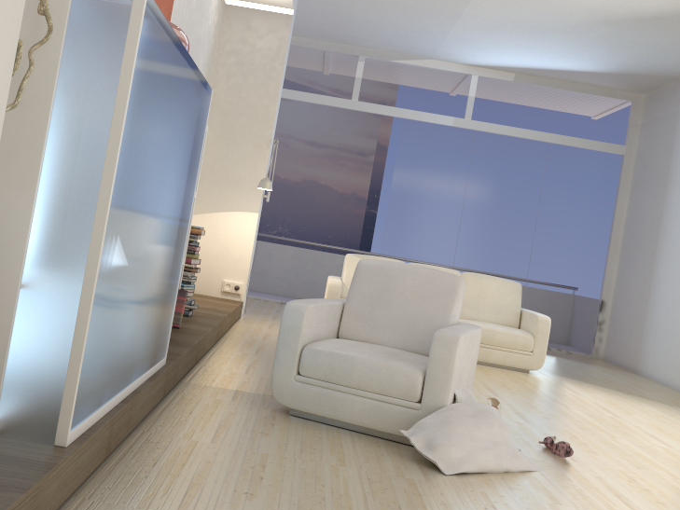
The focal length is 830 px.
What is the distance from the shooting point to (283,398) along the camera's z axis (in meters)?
4.23

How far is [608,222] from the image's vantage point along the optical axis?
11.2m

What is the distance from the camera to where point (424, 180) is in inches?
439

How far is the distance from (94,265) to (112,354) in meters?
0.53

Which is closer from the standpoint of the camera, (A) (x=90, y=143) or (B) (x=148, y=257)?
(A) (x=90, y=143)

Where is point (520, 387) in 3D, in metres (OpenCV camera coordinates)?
(1.47, 1.08, 6.93)

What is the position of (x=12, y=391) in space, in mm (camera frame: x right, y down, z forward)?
(-977, 407, 2445)

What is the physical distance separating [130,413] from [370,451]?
114 cm

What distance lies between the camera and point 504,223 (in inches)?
441

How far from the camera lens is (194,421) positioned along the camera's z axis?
12.3ft

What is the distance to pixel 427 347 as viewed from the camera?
15.0ft

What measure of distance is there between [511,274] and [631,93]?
114 inches

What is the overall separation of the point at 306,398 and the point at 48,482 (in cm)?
207

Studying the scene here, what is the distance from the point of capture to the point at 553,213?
1122cm

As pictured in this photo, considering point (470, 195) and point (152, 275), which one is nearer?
point (152, 275)

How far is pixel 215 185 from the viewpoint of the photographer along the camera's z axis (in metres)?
8.48

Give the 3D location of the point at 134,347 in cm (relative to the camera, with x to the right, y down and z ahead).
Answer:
(-81, 36, 325)

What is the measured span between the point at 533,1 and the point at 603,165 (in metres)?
3.75

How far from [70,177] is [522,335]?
624 cm

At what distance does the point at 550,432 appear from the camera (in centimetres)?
512

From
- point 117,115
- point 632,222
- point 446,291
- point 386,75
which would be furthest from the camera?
point 386,75

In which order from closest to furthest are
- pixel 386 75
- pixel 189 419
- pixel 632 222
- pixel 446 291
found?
pixel 189 419
pixel 446 291
pixel 632 222
pixel 386 75
